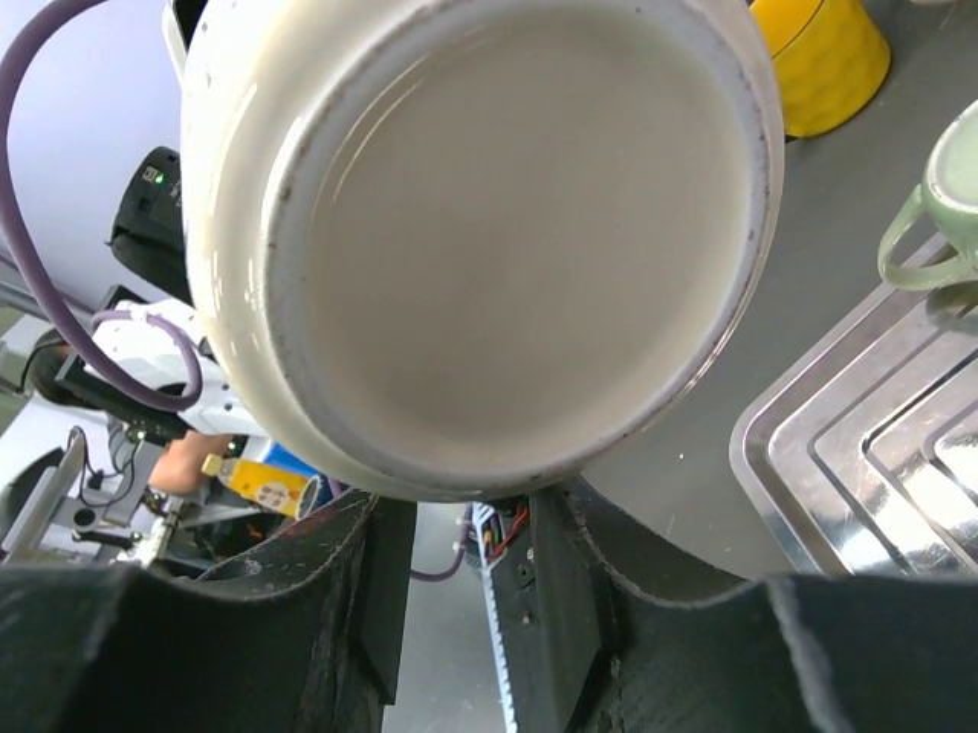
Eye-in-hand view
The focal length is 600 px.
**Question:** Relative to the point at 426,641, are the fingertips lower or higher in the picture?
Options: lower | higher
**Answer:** higher

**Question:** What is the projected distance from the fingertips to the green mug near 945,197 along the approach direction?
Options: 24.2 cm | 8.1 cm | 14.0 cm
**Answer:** 14.0 cm

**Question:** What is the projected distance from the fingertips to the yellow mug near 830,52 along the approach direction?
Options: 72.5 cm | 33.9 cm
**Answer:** 33.9 cm

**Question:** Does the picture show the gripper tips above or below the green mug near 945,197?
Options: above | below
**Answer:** below

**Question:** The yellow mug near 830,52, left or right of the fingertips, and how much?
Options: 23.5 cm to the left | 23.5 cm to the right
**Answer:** 23.5 cm to the right

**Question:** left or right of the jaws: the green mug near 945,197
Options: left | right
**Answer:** right

